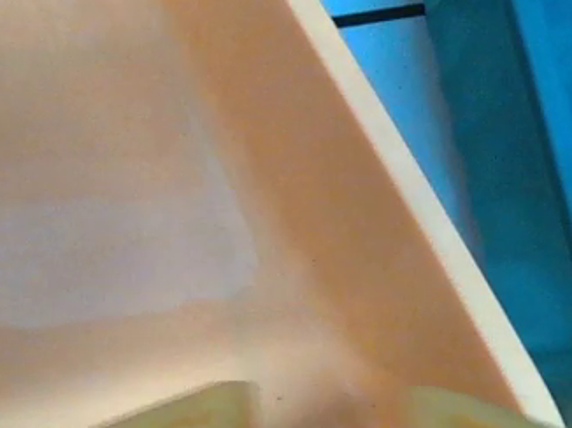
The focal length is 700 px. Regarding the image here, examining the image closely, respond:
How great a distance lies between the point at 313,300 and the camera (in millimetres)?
162

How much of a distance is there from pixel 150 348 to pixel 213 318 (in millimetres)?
16

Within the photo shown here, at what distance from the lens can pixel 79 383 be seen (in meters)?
0.160

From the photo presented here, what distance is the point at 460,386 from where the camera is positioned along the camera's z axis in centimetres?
11.8

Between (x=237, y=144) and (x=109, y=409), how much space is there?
0.224 feet

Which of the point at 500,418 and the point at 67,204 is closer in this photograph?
the point at 500,418

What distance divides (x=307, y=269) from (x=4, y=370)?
71 millimetres

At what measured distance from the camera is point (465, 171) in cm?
17.9

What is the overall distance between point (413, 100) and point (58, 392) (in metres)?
0.113

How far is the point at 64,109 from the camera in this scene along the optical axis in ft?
0.567

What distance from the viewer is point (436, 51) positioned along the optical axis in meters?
0.188

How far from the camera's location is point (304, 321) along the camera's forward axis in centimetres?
16.2

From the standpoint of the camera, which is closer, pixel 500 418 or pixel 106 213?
pixel 500 418

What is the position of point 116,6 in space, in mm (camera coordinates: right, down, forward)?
(-44, -54, 180)

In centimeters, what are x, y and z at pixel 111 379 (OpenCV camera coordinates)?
(-3.9, 3.7, 16.1)

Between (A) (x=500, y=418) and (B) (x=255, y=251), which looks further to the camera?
(B) (x=255, y=251)

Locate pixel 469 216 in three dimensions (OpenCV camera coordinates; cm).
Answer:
(4.7, 0.1, 17.7)

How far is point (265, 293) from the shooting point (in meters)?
0.165

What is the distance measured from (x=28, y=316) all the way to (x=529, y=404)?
0.111 metres

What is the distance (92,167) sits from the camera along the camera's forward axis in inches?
6.71

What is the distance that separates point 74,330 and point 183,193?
40 mm
